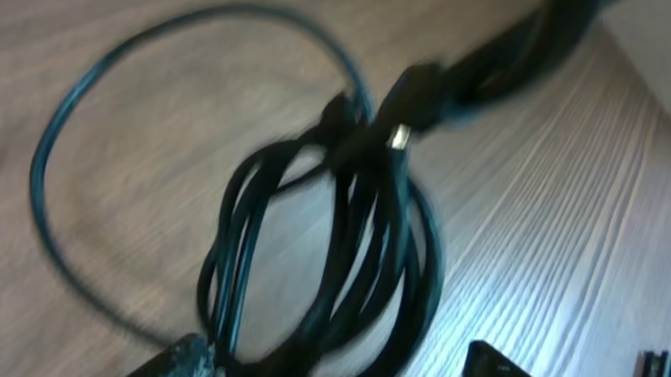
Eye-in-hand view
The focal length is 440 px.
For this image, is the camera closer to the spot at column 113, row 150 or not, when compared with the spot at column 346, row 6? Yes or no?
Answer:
Yes.
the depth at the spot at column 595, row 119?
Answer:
52.6 centimetres.
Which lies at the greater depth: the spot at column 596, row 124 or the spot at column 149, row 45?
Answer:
The spot at column 596, row 124.
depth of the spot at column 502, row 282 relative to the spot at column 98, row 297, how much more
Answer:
14.3 centimetres.
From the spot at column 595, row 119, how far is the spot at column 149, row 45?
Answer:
49.7 centimetres.
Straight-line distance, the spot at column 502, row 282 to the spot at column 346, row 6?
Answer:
26.1 centimetres.
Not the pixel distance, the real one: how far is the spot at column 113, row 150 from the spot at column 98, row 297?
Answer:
7.8 centimetres.
